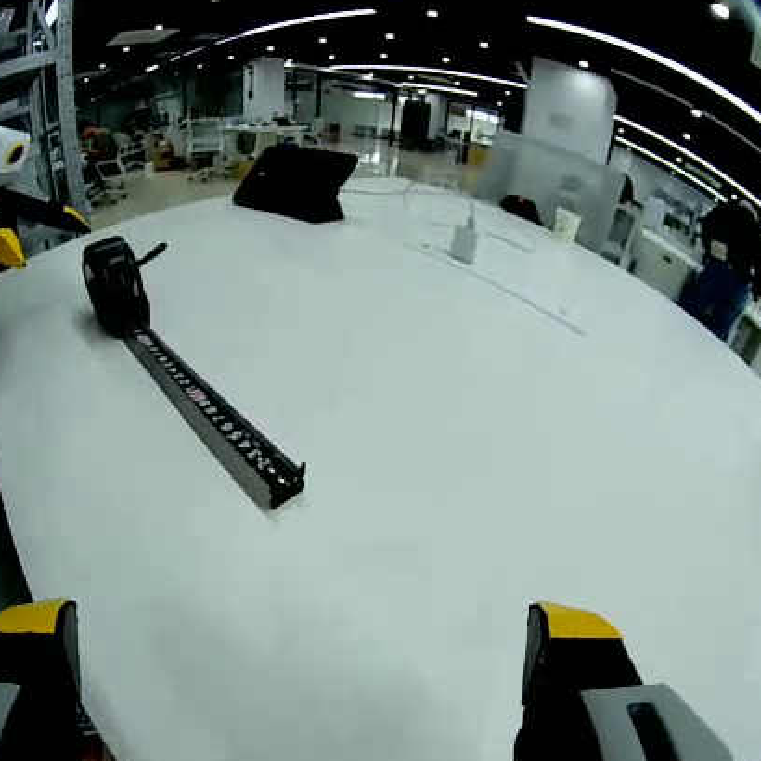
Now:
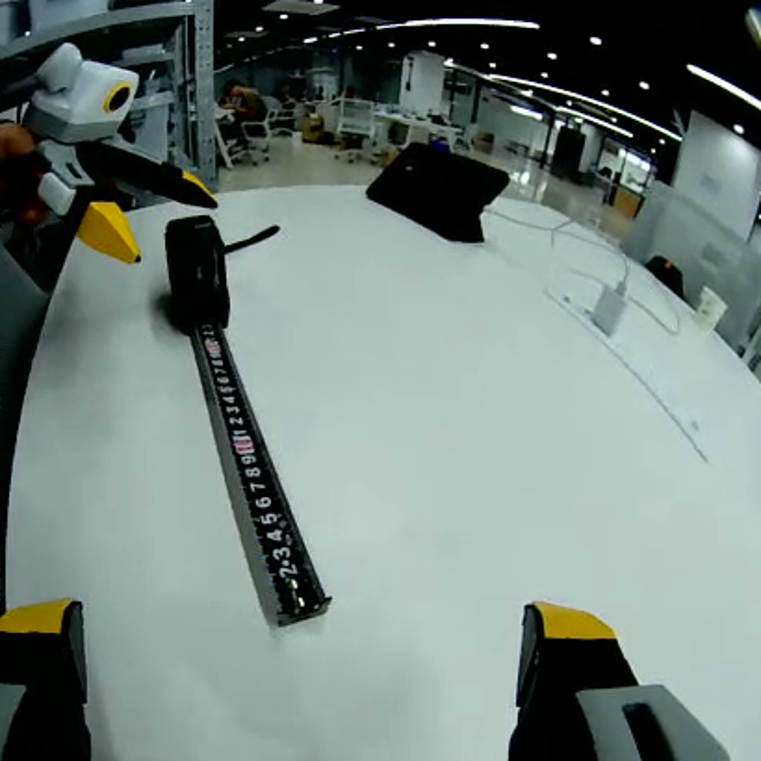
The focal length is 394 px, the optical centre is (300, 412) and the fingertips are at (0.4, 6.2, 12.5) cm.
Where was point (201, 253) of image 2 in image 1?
[119, 266]
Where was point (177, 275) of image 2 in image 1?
[96, 292]
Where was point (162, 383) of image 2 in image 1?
[109, 377]
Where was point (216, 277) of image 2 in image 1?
[134, 285]
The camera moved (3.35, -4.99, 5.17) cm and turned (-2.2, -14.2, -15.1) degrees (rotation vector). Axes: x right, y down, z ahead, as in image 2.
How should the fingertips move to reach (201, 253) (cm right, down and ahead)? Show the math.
Match in image 1: (119, 266)
Lens distortion: too large to triangulate
Depth by eye: about 28.3 cm
Right of the camera: about -7.8 cm
Down from the camera: about -12.4 cm
Offset = (right, down, depth) - fingertips = (-7.8, -12.4, 28.3) - (0.4, 6.2, 12.5) = (-8.2, -18.6, 15.8) cm
Between the fingers? no
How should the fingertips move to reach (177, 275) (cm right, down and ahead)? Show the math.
Match in image 1: (96, 292)
Lens distortion: too large to triangulate
Depth by eye: about 29.7 cm
Right of the camera: about -10.1 cm
Down from the camera: about -11.1 cm
Offset = (right, down, depth) - fingertips = (-10.1, -11.1, 29.7) - (0.4, 6.2, 12.5) = (-10.5, -17.3, 17.2) cm
Between the fingers? no
